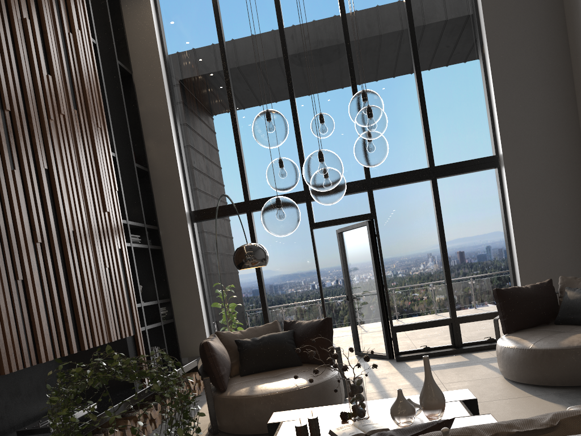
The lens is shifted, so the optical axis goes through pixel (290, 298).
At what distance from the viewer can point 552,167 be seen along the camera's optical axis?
6.30m

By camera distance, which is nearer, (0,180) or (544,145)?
(0,180)

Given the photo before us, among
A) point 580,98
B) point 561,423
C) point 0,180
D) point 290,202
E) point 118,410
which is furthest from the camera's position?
point 580,98

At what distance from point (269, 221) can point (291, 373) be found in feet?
7.89

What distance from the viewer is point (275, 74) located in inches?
274

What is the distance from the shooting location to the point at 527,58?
20.5 ft

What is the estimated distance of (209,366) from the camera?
467cm

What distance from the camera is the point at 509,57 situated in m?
6.28

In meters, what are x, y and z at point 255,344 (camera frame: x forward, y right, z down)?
(5.28, -0.38, 0.49)

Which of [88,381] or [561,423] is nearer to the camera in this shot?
[88,381]

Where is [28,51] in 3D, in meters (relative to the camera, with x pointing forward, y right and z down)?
(4.31, -2.27, -2.15)

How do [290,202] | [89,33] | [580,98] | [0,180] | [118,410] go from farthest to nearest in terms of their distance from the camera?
1. [580,98]
2. [89,33]
3. [118,410]
4. [0,180]
5. [290,202]

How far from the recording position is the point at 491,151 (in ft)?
21.8

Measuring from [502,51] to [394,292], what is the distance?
3.34m

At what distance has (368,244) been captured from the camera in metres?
7.03

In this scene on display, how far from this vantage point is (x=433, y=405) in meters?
2.98

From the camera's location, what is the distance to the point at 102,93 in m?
5.99

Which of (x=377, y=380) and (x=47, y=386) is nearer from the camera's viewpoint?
(x=47, y=386)

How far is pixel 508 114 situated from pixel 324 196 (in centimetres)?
444

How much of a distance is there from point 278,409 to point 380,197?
3.70 meters

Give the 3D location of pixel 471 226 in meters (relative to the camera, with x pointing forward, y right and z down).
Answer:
(6.73, 2.45, -0.98)

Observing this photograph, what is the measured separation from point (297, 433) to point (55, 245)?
269 centimetres

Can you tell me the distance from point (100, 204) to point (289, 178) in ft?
8.50
